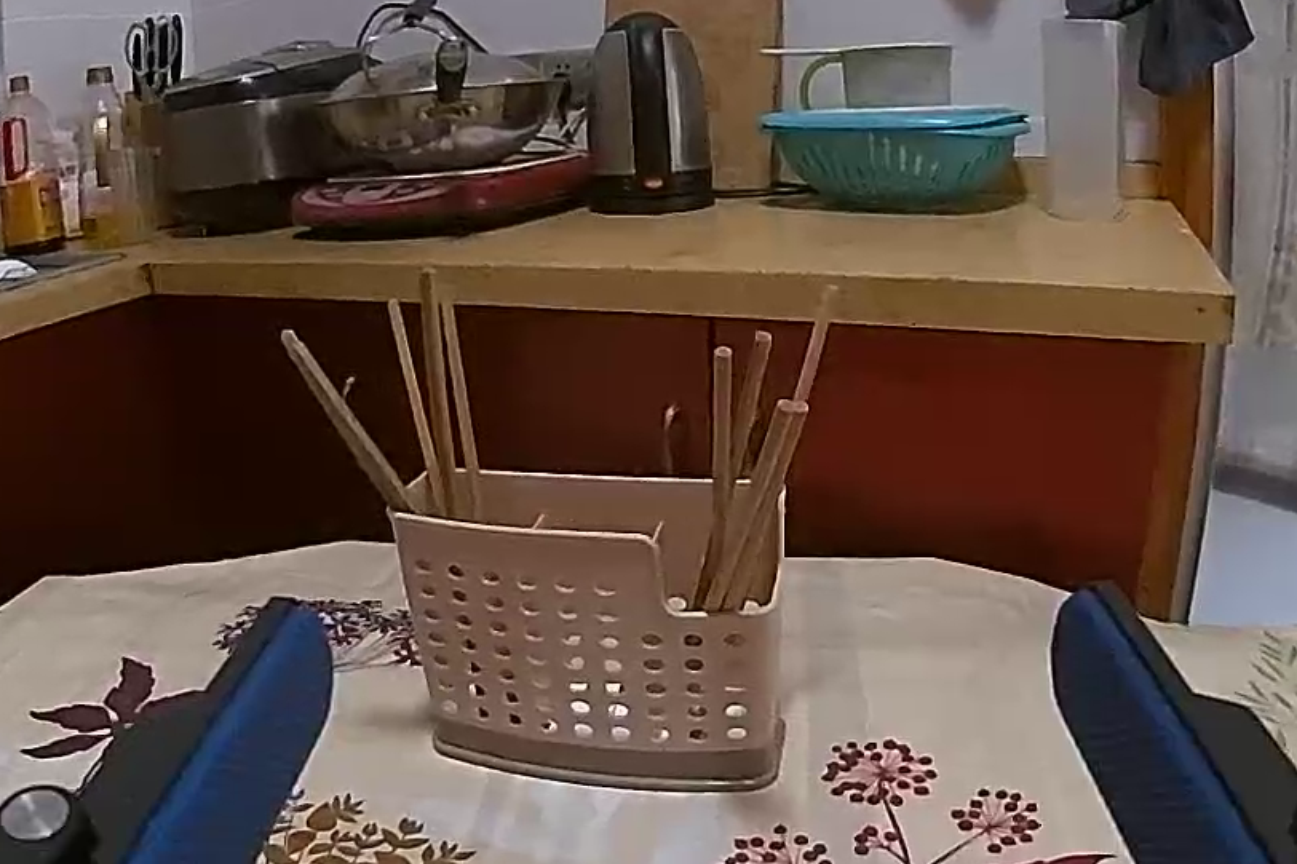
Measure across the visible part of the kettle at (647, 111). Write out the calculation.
Real size ≈ 13.5 cm
Edge pixels: (590, 111), (706, 111)
Size in pixels = 706 − 590 = 116 px
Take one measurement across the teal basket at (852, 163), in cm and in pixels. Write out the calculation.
Real size ≈ 25.0 cm
Edge pixels: (784, 160), (1007, 165)
Size in pixels = √((1007 − 784)² + (165 − 160)²) = 223 px
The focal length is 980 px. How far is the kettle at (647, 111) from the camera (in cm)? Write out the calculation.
Depth = focal length × real size / size in pixels = 980 × 13.5 / 116 = 114.1 cm
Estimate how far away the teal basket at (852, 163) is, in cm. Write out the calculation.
Depth = focal length × real size / size in pixels = 980 × 25.0 / 223 = 109.9 cm
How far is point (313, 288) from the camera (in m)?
0.95
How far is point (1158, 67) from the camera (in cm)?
101.1
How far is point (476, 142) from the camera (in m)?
1.11
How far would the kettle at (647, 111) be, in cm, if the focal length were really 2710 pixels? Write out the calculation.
Depth = focal length × real size / size in pixels = 2710 × 13.5 / 116 = 315.4 cm
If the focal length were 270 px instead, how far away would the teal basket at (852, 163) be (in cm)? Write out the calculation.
Depth = focal length × real size / size in pixels = 270 × 25.0 / 223 = 30.3 cm
